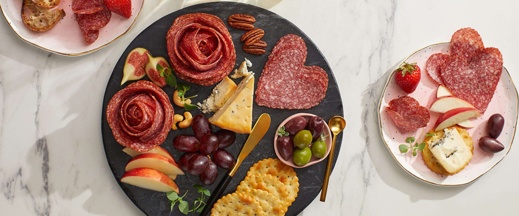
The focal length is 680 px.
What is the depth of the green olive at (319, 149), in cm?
82.7
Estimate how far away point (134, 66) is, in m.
0.823
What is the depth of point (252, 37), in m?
0.836
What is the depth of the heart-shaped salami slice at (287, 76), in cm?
84.6
